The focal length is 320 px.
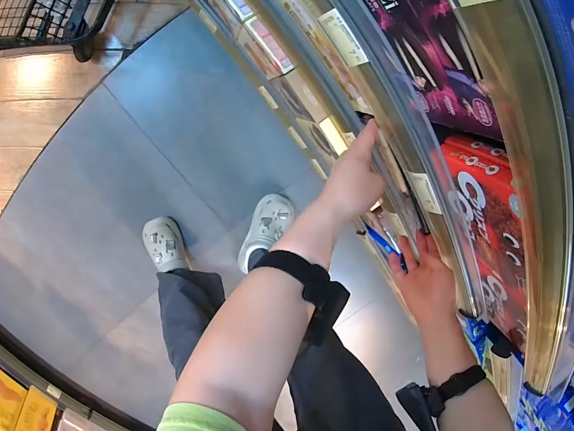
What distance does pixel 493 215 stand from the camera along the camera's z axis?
0.860 ft

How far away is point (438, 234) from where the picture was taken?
0.42 m

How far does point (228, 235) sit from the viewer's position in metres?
1.00

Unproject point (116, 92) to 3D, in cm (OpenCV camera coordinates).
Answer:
(-48.7, -37.1, 76.8)

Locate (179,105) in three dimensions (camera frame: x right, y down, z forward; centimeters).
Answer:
(-30.4, -31.9, 82.6)

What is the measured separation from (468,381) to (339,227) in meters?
0.25

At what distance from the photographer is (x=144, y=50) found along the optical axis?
744mm

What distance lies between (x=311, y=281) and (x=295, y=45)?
378mm

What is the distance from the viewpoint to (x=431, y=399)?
0.29m

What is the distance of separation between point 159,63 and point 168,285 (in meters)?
0.62

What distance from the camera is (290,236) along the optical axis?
29.3 centimetres

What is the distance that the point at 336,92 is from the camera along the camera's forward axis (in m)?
0.47

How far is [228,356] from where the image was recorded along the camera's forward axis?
0.21 meters

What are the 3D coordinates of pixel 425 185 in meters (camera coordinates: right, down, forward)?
(0.170, -0.040, 0.361)

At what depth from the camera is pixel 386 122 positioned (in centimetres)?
34.9
